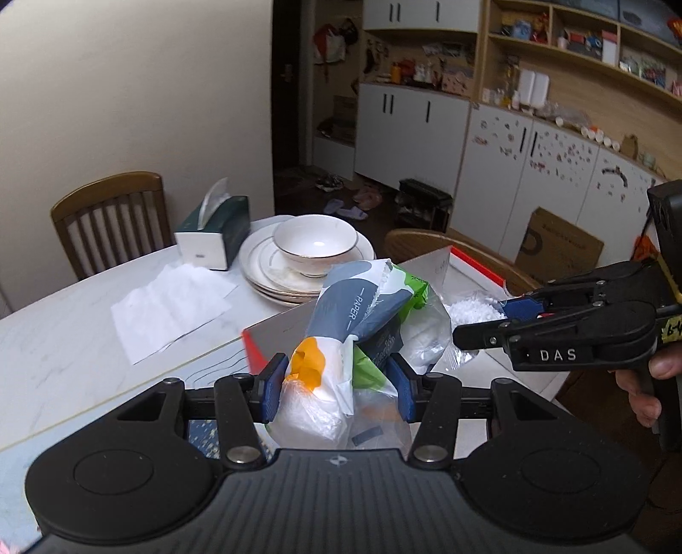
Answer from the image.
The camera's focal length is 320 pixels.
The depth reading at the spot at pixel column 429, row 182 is 2.07 meters.
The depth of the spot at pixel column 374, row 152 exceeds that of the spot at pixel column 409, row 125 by 0.37 meters.
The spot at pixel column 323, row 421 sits 0.11 meters from the camera.
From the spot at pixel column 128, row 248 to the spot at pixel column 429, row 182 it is 1.85 meters.
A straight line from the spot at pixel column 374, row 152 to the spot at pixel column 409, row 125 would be 0.43 meters long.
